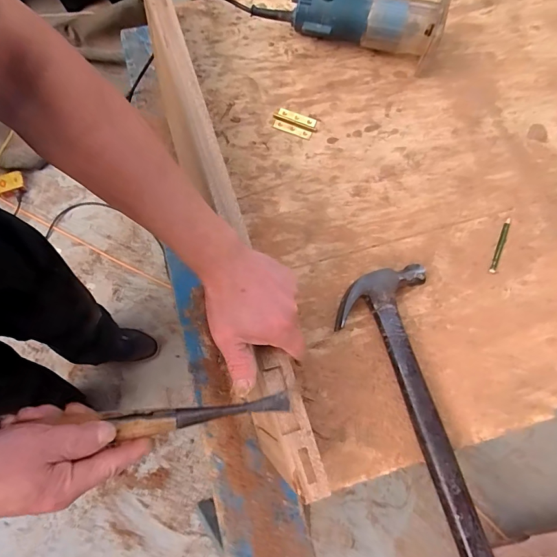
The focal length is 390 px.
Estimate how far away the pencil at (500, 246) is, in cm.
55.6
